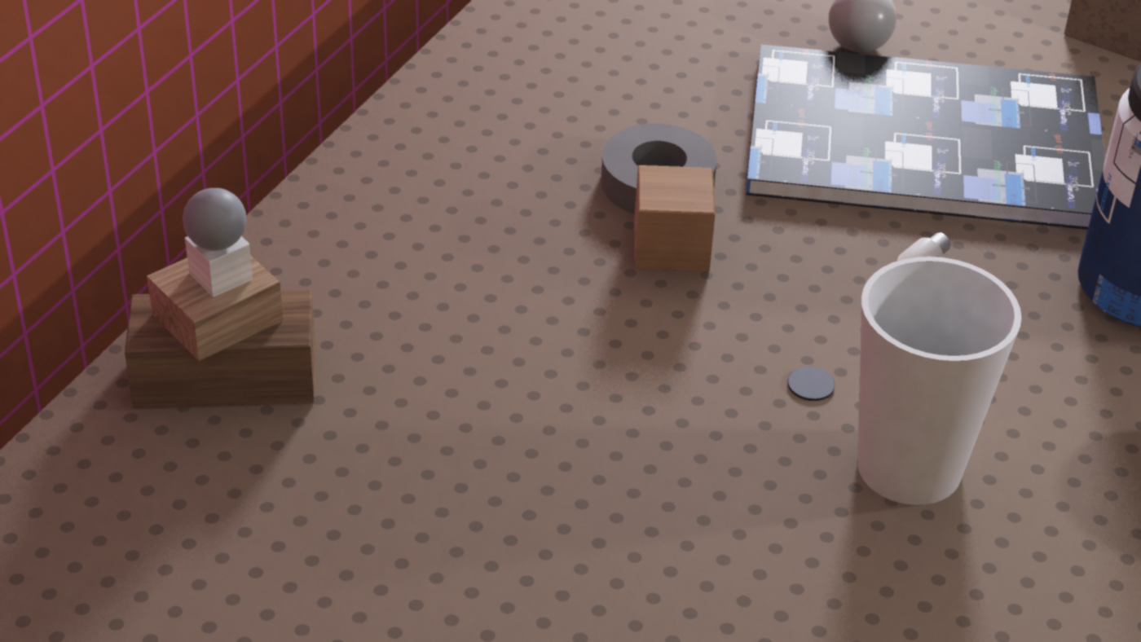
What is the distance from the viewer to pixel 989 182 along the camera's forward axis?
1.191 metres

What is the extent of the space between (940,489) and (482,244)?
30.1cm

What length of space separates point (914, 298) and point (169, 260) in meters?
0.497

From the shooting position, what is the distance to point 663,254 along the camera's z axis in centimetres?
113.3

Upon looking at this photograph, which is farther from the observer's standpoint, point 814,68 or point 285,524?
point 814,68

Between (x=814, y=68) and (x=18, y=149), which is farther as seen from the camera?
(x=814, y=68)

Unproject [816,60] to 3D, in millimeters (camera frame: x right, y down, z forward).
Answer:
(153, -162, 1281)

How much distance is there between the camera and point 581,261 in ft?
3.755

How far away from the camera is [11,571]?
960 mm

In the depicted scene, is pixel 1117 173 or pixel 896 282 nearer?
pixel 896 282

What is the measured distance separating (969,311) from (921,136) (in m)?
0.253

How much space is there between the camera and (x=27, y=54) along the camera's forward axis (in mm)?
1074

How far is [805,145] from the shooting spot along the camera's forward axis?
1.214 m

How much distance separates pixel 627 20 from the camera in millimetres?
1331

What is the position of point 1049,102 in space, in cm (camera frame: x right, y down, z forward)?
(29.2, -13.3, 125.5)

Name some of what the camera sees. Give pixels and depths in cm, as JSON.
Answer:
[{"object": "block", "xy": [217, 314], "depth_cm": 100.5}, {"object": "cup", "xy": [923, 390], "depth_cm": 95.0}]

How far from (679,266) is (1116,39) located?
370 millimetres

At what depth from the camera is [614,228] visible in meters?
1.168
